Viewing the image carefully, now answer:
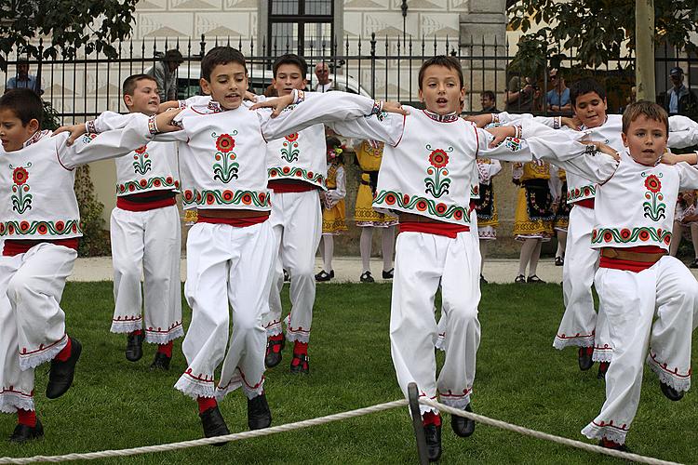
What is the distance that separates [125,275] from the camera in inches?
338

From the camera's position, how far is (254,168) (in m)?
6.54

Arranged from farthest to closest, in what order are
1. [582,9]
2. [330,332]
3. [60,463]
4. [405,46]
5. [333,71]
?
[405,46] → [333,71] → [582,9] → [330,332] → [60,463]

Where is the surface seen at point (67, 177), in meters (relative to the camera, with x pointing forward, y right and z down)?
(6.80, -1.62, -0.32)

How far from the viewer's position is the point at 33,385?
21.5ft

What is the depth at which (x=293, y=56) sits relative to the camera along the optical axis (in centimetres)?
882

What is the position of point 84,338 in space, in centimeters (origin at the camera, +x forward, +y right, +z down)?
(946, -212, 85)

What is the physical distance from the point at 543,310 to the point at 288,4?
1100 centimetres

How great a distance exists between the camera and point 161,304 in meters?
8.66

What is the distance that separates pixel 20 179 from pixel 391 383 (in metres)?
2.78

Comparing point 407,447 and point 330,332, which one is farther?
point 330,332

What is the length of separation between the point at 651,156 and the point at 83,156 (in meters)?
3.16

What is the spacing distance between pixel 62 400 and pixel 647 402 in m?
3.68

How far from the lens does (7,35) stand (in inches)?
582

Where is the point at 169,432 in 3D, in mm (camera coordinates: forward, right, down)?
(6570, -998, 1117)

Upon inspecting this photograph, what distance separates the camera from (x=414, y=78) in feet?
62.0

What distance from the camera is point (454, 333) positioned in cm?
618

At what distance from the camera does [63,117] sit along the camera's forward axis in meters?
17.0

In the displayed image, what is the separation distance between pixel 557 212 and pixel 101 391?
644cm

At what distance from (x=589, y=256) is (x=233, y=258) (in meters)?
3.15

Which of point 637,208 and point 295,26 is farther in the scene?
point 295,26

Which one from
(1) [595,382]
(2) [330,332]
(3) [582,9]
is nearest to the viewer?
(1) [595,382]

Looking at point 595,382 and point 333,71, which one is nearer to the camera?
point 595,382
